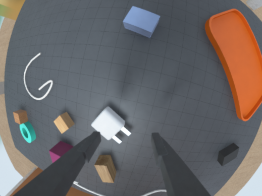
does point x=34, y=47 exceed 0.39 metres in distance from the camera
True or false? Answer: False.
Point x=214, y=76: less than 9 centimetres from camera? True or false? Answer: False.
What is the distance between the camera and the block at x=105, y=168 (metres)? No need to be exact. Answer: I'd estimate 0.16 metres.
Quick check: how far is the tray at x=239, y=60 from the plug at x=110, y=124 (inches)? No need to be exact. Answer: I get 11 inches.
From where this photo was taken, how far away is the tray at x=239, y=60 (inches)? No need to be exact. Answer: I'd estimate 5 inches.
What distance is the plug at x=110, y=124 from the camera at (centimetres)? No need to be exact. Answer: Its depth is about 15 centimetres.
